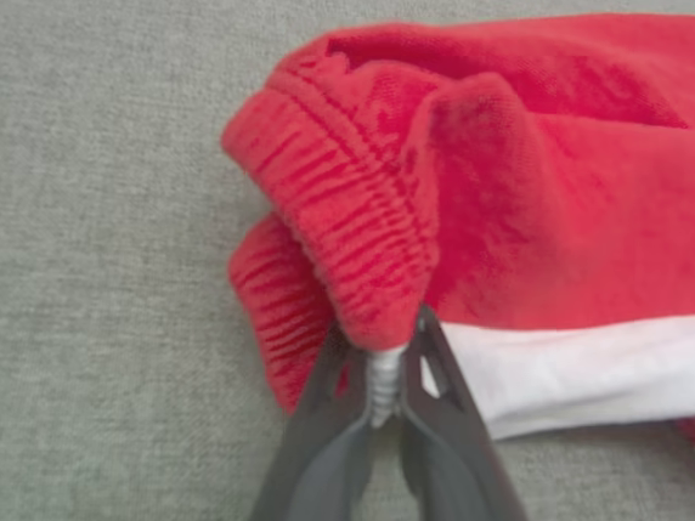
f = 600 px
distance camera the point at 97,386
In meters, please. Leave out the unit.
0.113
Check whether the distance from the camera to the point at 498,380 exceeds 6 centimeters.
Yes
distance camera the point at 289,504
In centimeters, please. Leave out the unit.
6.5
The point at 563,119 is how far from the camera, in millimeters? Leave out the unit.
117
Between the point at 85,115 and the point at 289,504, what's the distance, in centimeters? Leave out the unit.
12.1
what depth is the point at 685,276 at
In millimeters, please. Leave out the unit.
116
